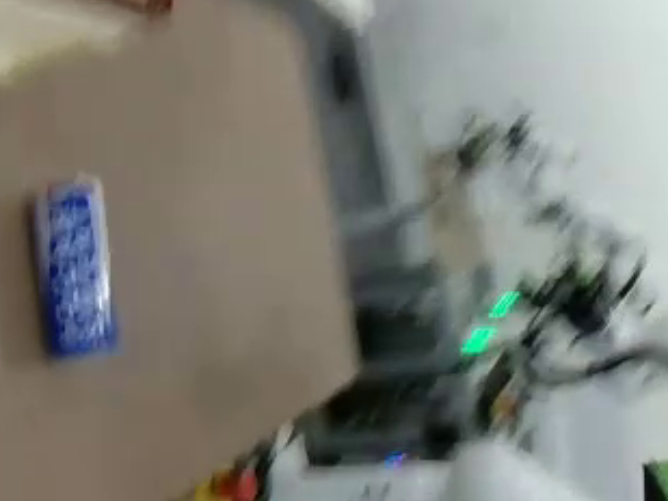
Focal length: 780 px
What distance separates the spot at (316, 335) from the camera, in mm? 1176 mm
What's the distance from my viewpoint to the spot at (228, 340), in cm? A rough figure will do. 90 cm
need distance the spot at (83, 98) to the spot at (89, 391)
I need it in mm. 264 mm
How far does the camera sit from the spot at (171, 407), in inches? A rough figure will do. 29 in
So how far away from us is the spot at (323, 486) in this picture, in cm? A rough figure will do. 110 cm
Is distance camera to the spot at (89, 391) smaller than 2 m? Yes
